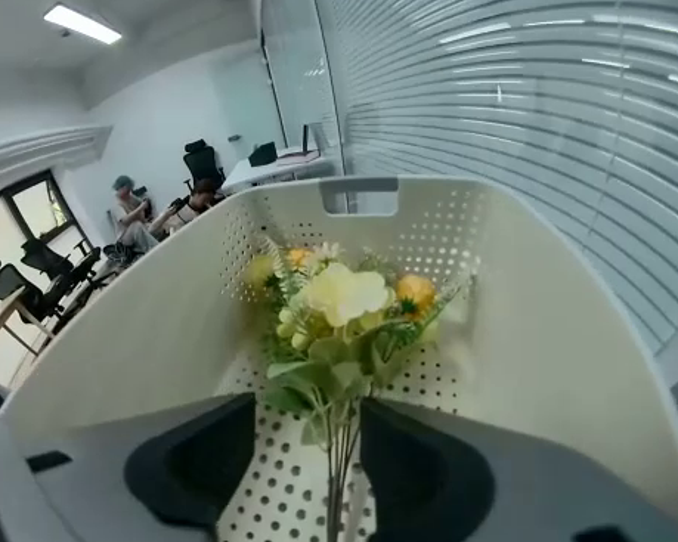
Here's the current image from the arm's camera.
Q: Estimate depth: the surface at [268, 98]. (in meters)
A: 2.970 m
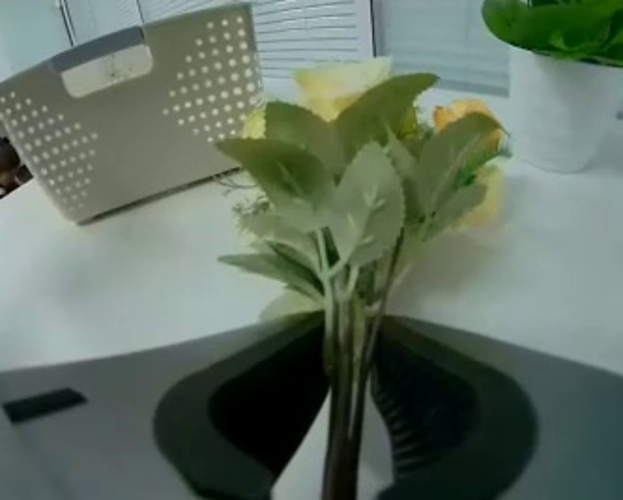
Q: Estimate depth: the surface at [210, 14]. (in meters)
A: 0.158 m
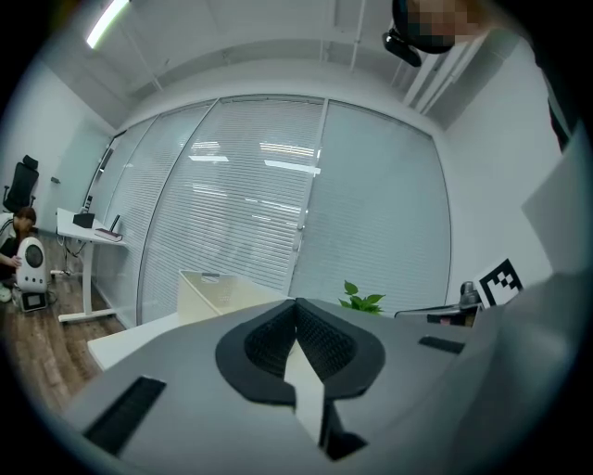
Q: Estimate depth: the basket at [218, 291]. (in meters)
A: 0.475 m
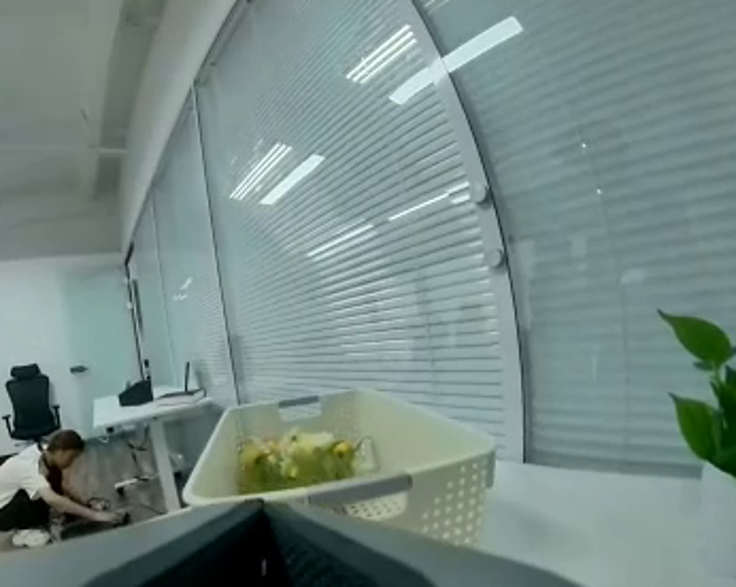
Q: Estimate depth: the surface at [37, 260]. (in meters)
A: 2.615 m
